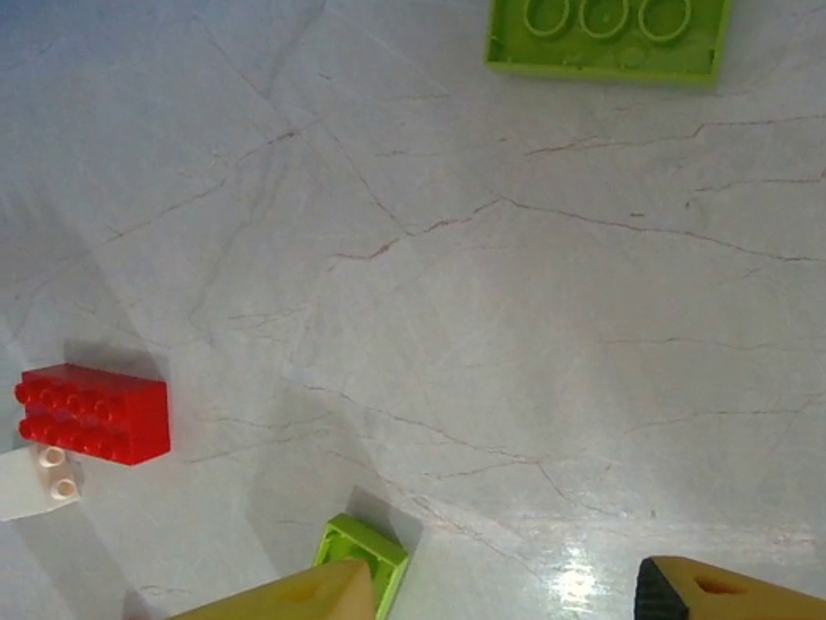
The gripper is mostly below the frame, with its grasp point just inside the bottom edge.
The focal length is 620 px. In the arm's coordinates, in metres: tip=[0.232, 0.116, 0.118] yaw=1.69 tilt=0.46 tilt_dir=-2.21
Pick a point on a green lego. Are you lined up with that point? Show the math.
Green lego: pixel (610, 26)
Where the gripper would land: (621, 421)
Offset right in the image: about -0.002 m
Offset up in the image: about 0.112 m
Image right, in the arm's axes = (cos(yaw), sin(yaw)) = (cos(1.69), sin(1.69)) = (-0.119, 0.993)
Image up, in the arm's axes = (-sin(yaw), cos(yaw)) = (-0.993, -0.119)
Move = offset right * image right + offset up * image up = -0.002 * (-0.119, 0.993) + 0.112 * (-0.993, -0.119) = (-0.111, -0.015) m
New position = tip + move = (0.232, 0.116) + (-0.111, -0.015) = (0.121, 0.101) m
Length of the move = sqrt((-0.111)^2 + (-0.015)^2) = 0.112 m
Lined up (within 0.02 m)? 0.112 >= 0.02, so no
